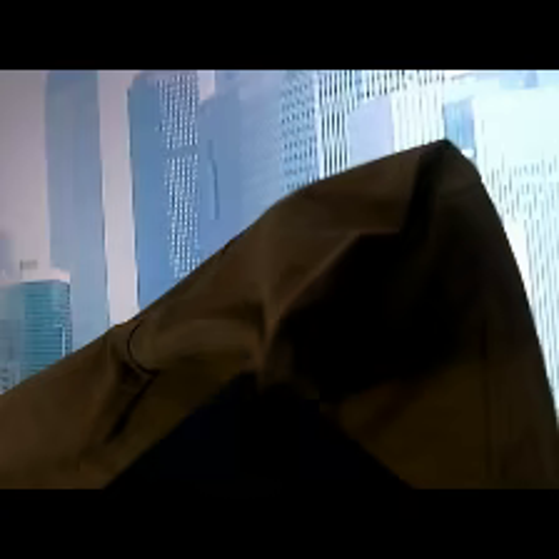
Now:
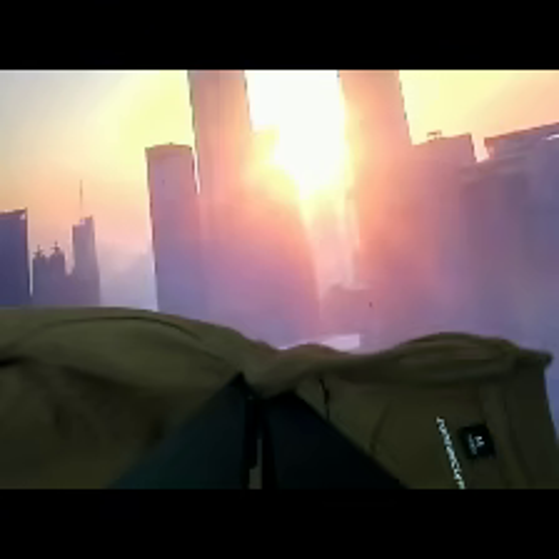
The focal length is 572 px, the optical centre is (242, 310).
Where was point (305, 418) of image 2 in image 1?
on the gripper
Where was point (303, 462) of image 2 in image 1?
on the gripper
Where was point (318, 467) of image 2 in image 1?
on the gripper
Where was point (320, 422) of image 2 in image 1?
on the gripper
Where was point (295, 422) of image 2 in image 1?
on the gripper
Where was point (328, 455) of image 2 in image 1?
on the gripper
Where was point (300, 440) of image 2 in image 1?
on the gripper
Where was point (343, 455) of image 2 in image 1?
on the gripper
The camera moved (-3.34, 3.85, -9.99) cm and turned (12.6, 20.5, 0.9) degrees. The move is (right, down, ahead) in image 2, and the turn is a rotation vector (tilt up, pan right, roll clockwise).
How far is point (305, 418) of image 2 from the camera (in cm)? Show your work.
Match in image 1: it moves with the camera, so can't triangulate
Depth by eye ≈ 15.3 cm
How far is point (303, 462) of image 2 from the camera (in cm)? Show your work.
Match in image 1: it moves with the camera, so can't triangulate
Depth by eye ≈ 12.9 cm
